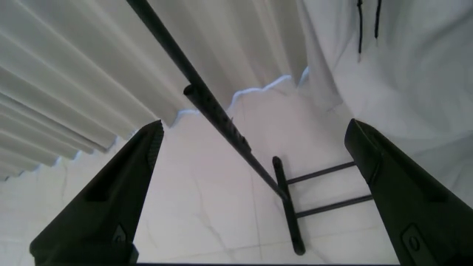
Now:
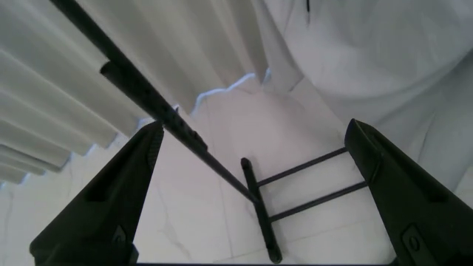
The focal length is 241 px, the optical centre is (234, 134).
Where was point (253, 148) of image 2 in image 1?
[285, 147]
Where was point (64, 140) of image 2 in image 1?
[112, 126]
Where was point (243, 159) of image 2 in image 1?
[275, 158]
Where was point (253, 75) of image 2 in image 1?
[289, 77]
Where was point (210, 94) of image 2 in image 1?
[246, 93]
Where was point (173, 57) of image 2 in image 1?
[215, 57]
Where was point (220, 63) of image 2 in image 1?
[259, 64]
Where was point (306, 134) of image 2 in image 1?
[337, 139]
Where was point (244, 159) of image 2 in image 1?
[275, 157]
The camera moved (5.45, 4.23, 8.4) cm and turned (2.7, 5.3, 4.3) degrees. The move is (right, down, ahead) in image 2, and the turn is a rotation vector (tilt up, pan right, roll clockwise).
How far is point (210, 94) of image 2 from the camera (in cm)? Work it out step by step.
In image 1: (246, 93)
Lens distortion: small
With the camera's turn undone = (246, 93) rotated by (-2.7, -5.3, -4.3) degrees = (221, 105)
Disparity in x = 221 - 210 = 11 px
Pixels from centre = 221 - 234 = -13 px
Depth = (focal length · move right - pixels from centre · move ahead) / disparity = (241 · 5.45 - (-13) · 8.4) / 11 = (1313.45 - (-109.2)) / 11 = 1422.65 / 11 = 129.3 cm
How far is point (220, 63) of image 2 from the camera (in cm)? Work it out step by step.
In image 1: (259, 64)
Lens distortion: small
With the camera's turn undone = (259, 64) rotated by (-2.7, -5.3, -4.3) degrees = (232, 76)
Disparity in y = 76 - 63 = 13 px
Pixels from centre = 76 - 134 = -58 px
Depth = (focal length · move down - pixels from centre · move ahead) / disparity = (241 · 4.23 - (-58) · 8.4) / 13 = (1019.43 - (-487.2)) / 13 = 1506.63 / 13 = 115.9 cm
